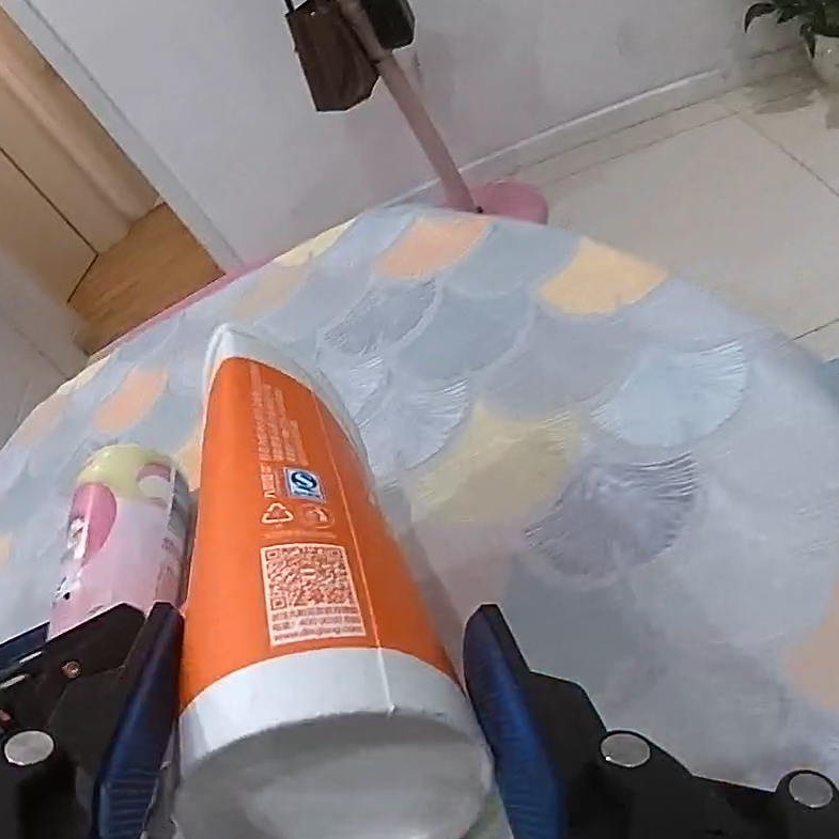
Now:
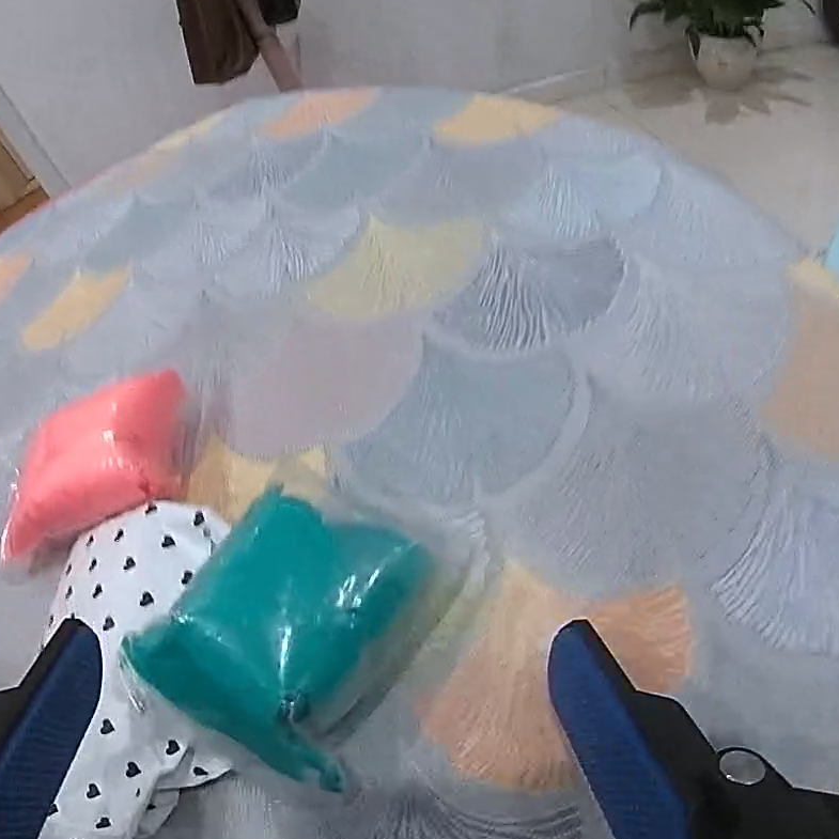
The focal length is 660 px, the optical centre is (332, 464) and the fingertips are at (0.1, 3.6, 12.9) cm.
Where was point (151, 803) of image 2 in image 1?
out of view
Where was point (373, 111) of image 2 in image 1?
[483, 254]
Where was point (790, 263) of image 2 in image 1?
out of view
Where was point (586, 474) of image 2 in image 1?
[627, 706]
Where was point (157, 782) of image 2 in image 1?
out of view
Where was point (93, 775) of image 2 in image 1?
out of view
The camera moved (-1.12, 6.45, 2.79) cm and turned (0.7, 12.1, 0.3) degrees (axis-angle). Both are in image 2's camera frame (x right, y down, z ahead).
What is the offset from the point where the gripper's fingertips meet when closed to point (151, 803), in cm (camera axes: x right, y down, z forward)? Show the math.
Same point in image 1: out of view, so can't triangulate
Estimated depth ≈ 12.2 cm
Right of the camera ≈ -3.8 cm
Down from the camera ≈ 7.1 cm
From the fingertips = (right, down, depth) - fingertips = (-3.8, 7.1, 12.2) - (0.1, 3.6, 12.9) = (-3.9, 3.5, -0.7) cm
Would the fingertips close on that exact spot? no
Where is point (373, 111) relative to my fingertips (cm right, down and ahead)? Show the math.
Same point in image 1: (483, 254)
Lens distortion: too large to triangulate
Estimated depth ≈ 25.8 cm
Right of the camera ≈ 1.8 cm
Down from the camera ≈ -15.4 cm
From the fingertips = (right, down, depth) - fingertips = (1.8, -15.4, 25.8) - (0.1, 3.6, 12.9) = (1.7, -19.0, 12.9) cm
Would the fingertips close on that exact spot? no
